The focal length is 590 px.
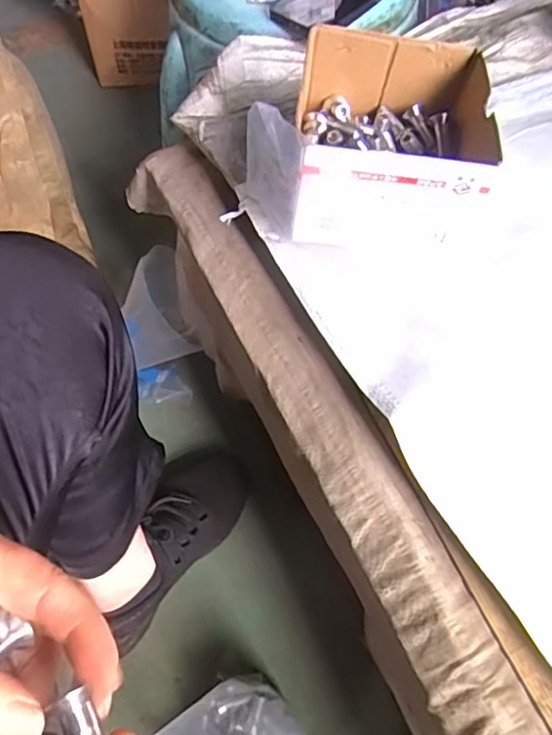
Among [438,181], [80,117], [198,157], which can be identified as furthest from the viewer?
[80,117]

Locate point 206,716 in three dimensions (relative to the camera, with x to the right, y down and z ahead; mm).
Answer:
(-64, 321, 537)

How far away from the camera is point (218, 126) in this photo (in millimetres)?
522

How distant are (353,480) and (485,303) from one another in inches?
5.83

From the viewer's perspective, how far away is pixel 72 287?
1.116ft

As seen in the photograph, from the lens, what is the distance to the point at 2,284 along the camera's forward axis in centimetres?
31.9

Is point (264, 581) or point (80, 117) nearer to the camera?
point (264, 581)

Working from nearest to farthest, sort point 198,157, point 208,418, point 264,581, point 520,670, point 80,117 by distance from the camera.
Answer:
point 520,670 < point 198,157 < point 264,581 < point 208,418 < point 80,117

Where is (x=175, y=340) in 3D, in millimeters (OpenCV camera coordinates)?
(-110, -29, 641)

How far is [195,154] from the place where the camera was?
519mm

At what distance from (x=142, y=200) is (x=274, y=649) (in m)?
0.49

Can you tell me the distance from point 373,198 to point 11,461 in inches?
10.90

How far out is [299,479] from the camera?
0.59m

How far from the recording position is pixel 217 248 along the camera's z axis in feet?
1.56

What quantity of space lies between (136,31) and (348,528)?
893 mm

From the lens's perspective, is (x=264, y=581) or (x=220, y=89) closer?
(x=220, y=89)

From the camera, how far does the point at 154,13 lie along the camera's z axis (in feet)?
2.98

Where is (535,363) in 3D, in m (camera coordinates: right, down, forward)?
(0.172, -0.003, 0.387)

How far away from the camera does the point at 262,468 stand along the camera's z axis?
682 millimetres

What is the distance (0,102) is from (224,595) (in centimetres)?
89.8

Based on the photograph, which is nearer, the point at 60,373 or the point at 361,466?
the point at 60,373

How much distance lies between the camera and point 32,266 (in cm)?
33.0

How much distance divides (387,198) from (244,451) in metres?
0.39
